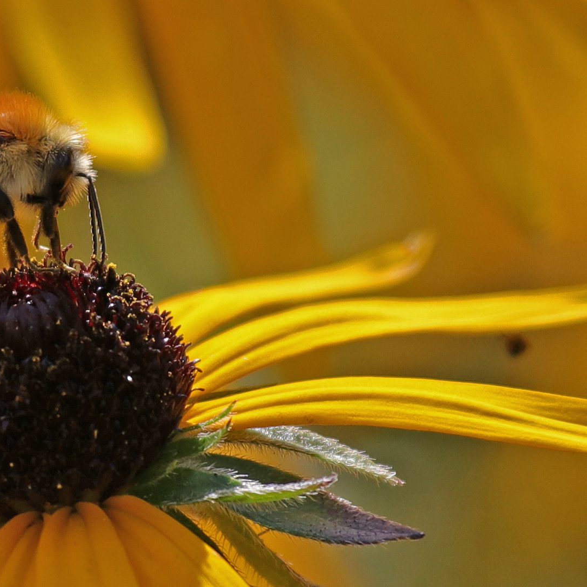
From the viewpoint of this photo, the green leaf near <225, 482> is 8 centimetres away.
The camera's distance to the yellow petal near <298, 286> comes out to 10 centimetres.
